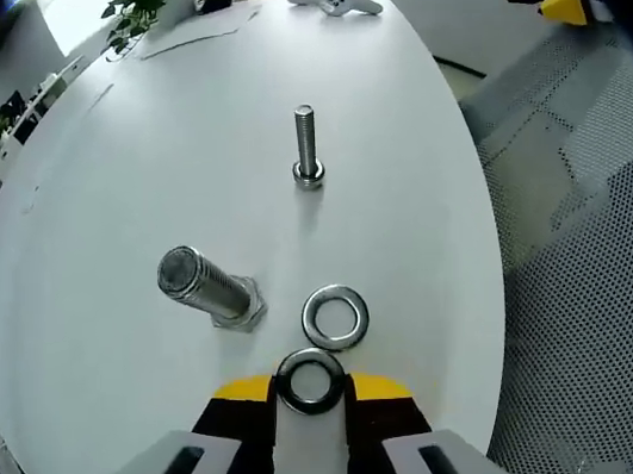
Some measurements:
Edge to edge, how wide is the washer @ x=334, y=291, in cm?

Maybe 3.6 cm.

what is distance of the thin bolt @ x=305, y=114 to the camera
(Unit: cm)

The camera is 10.4 cm from the thin bolt @ x=305, y=114.

